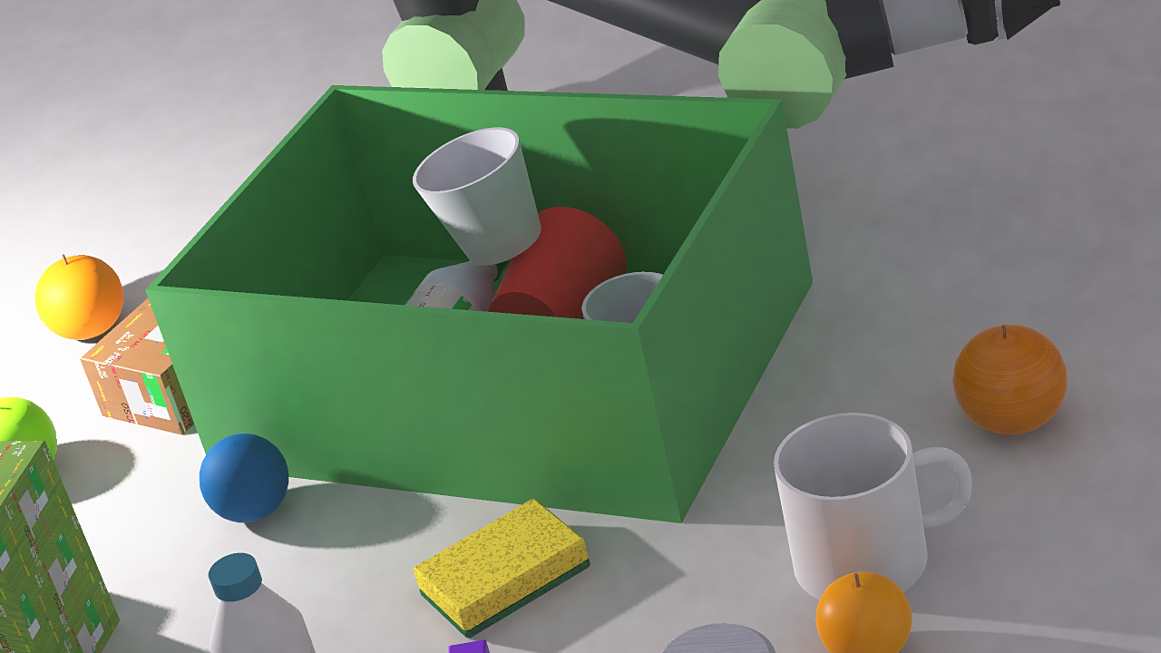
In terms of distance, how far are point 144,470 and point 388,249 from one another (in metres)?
0.313

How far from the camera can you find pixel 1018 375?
5.169 feet

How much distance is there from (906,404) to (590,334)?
275 mm

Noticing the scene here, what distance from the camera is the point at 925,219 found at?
1.873 meters

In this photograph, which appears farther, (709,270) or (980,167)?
(980,167)

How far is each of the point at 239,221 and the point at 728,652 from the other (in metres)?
0.633

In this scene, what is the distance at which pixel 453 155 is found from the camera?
1814 millimetres

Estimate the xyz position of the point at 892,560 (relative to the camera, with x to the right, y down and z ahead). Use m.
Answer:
(0.204, 0.153, 1.492)

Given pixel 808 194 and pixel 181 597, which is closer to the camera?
pixel 181 597

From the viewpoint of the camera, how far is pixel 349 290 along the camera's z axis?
1.942 metres

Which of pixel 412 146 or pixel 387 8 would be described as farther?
pixel 387 8

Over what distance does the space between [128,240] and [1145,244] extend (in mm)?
919

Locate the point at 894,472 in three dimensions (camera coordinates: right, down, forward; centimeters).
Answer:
(21.2, 9.9, 153.6)

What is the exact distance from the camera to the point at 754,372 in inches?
67.86

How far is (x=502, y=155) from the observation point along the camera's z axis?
180.9 centimetres

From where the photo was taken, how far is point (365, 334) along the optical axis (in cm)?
162.5

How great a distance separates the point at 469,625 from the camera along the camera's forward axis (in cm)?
155.2
